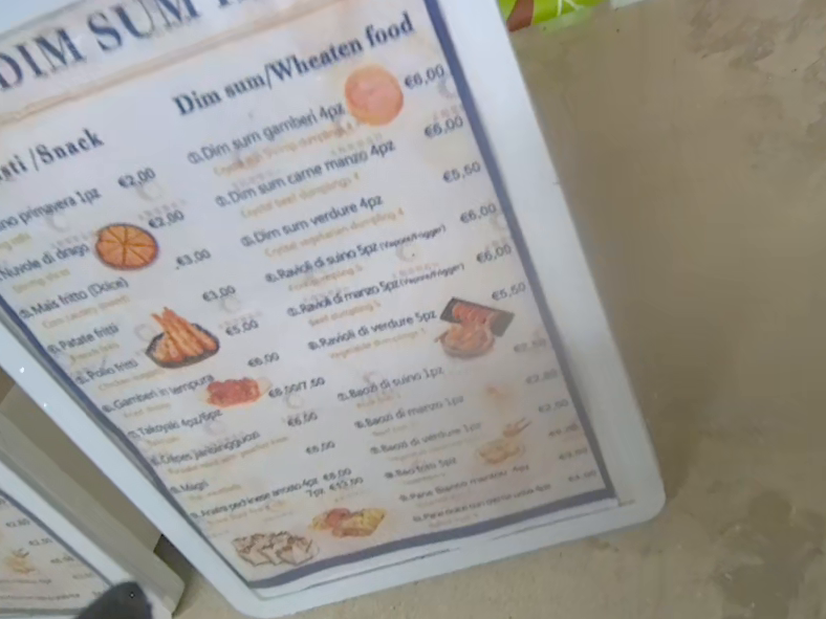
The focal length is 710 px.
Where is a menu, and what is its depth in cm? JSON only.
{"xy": [201, 176], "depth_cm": 17.7}
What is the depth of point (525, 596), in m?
0.25
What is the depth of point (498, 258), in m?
0.19
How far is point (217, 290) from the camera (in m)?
0.20
